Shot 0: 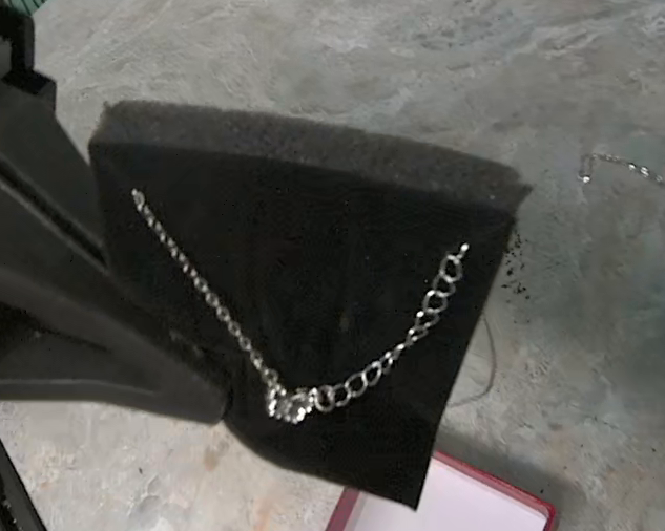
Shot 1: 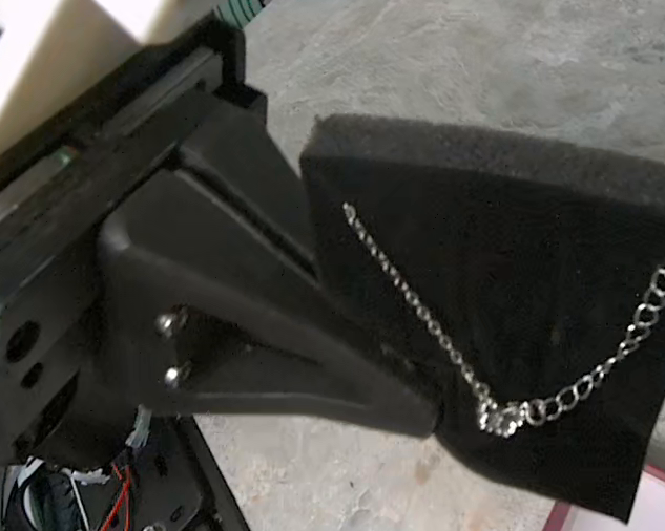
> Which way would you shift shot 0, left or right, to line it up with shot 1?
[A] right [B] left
A
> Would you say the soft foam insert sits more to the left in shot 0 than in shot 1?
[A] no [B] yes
B
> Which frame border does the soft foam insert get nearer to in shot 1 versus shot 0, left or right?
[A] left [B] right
B
